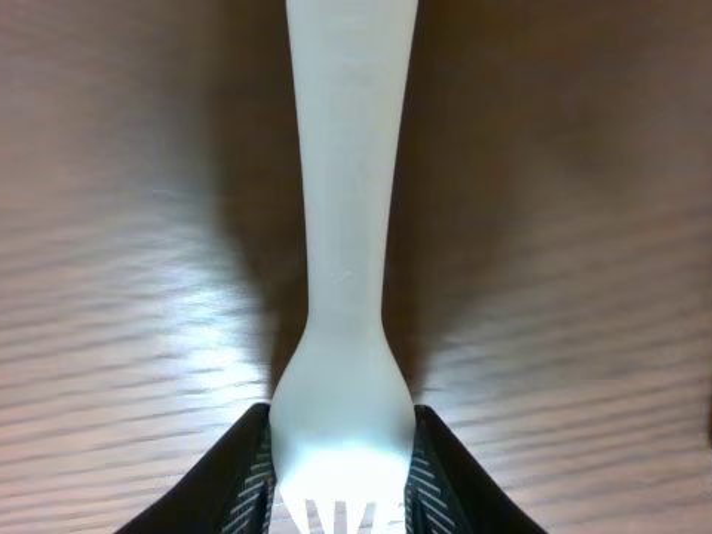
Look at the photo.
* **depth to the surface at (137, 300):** 0.094 m.
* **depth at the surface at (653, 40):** 0.075 m.
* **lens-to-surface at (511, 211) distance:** 0.087 m.
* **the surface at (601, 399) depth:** 0.105 m.
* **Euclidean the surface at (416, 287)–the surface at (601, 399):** 0.049 m.
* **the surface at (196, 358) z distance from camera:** 0.100 m.
